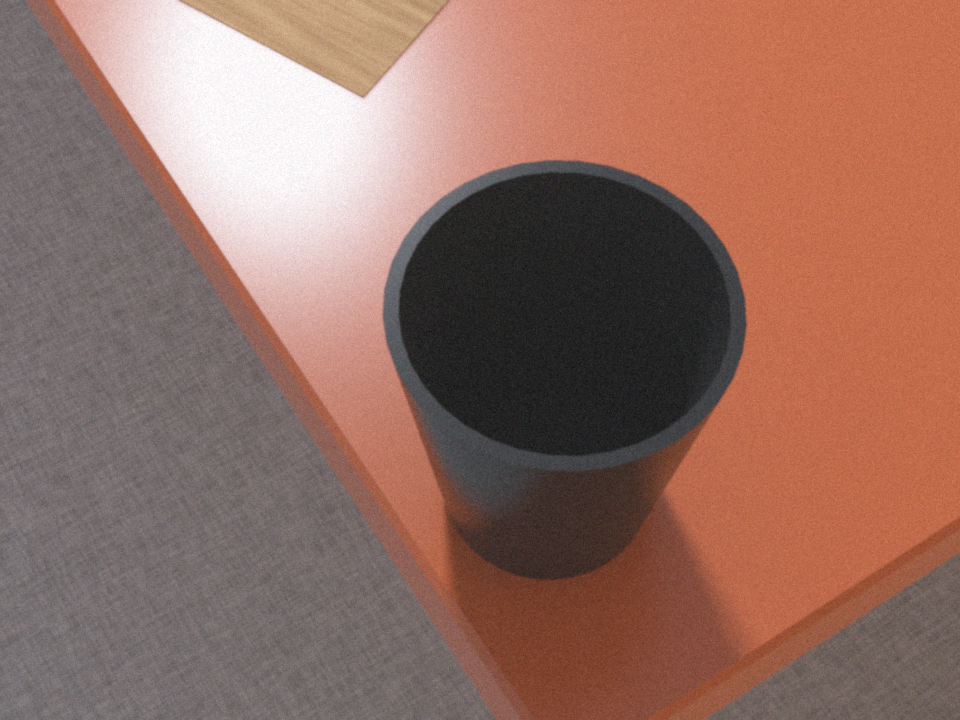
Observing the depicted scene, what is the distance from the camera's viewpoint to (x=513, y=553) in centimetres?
34.0

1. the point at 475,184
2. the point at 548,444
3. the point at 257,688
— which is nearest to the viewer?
the point at 475,184

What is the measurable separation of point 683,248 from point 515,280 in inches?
1.63

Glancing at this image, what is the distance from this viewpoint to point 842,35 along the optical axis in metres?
0.436

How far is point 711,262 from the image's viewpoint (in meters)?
0.308

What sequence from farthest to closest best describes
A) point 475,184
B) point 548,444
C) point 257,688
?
point 257,688
point 548,444
point 475,184

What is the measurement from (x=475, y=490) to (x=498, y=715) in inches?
3.04

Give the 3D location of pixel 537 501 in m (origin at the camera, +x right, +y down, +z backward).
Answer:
(0.011, 0.027, -0.302)

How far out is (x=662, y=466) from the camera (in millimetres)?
299

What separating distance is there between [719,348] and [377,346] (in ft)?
0.355

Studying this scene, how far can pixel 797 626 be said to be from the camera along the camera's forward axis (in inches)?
13.86

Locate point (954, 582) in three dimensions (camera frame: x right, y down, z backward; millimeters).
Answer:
(320, 150, -1069)

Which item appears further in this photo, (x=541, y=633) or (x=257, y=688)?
(x=257, y=688)

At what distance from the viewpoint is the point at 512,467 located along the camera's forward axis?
0.286m

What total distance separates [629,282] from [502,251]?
2.8 centimetres

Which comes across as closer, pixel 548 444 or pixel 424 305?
pixel 424 305

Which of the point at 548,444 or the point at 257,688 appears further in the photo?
the point at 257,688

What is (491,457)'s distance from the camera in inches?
11.23

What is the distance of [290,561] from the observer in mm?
1073

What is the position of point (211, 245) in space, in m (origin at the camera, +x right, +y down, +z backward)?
(-0.068, -0.029, -0.401)

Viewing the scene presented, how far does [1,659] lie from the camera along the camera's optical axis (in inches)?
40.84

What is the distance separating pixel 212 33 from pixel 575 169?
0.521 ft
